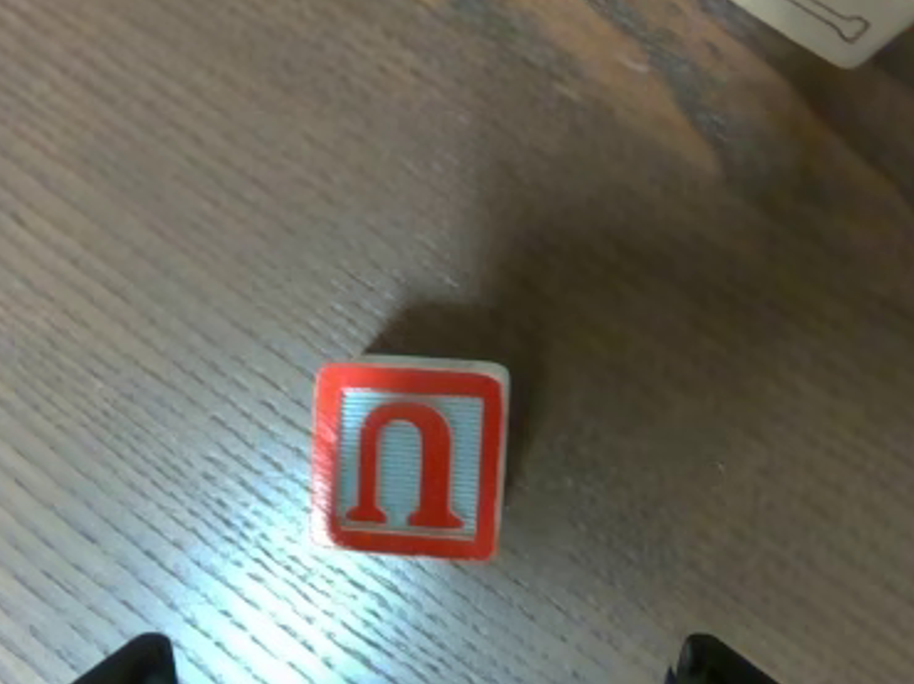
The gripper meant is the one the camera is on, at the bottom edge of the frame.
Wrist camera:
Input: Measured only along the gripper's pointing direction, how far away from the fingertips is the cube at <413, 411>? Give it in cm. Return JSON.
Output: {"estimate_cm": 4.2}
